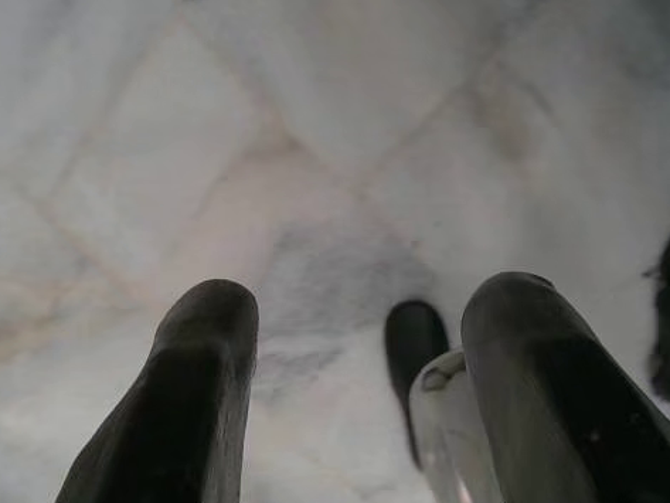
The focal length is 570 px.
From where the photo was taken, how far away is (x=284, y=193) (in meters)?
0.611

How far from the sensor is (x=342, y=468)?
0.619 metres

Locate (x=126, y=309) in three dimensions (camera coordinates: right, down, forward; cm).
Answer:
(-23.0, 6.5, 62.3)

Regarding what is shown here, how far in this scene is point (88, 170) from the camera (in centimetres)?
61.7

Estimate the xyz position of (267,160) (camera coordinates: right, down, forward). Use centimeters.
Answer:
(-7.2, -9.5, 61.0)

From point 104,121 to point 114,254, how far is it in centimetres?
14.3

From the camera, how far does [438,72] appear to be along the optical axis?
60.1cm

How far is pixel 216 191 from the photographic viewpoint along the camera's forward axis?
0.613 m

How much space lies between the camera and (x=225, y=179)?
612mm

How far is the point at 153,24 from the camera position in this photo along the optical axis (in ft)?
1.985

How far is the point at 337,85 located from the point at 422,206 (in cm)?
15.3

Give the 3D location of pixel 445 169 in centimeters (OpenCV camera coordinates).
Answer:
(11.5, -8.4, 60.5)

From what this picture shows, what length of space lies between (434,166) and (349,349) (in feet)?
0.698

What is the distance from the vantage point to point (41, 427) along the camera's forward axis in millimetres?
632

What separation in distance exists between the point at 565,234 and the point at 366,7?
31.2 centimetres

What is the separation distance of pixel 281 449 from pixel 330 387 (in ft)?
0.298

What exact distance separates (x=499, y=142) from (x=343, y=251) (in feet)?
0.645

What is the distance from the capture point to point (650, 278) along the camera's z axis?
0.605 m
